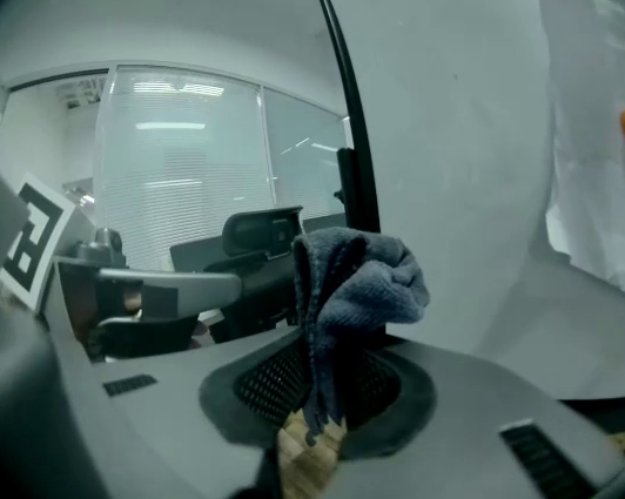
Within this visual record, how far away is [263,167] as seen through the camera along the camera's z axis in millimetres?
1438

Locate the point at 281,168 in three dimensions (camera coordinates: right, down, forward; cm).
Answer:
(-29.4, -75.3, 155.0)

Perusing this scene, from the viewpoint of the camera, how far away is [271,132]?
144.9 centimetres

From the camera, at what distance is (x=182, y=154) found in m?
1.005

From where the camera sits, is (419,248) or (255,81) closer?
(419,248)

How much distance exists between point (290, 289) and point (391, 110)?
2.611ft

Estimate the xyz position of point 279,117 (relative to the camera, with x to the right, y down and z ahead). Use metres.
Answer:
(-0.340, -1.284, 1.480)

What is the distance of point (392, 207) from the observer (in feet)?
0.596

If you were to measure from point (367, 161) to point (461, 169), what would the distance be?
100 mm

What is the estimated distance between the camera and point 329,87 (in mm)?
1891

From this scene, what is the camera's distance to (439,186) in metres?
0.142

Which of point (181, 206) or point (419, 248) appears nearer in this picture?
point (419, 248)

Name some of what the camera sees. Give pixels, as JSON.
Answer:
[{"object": "cloth", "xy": [349, 282]}]

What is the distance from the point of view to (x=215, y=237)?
1.190 meters

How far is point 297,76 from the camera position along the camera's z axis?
1543 millimetres

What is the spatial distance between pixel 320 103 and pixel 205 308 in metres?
2.498

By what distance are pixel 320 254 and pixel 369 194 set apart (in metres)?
0.140

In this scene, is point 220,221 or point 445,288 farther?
point 220,221
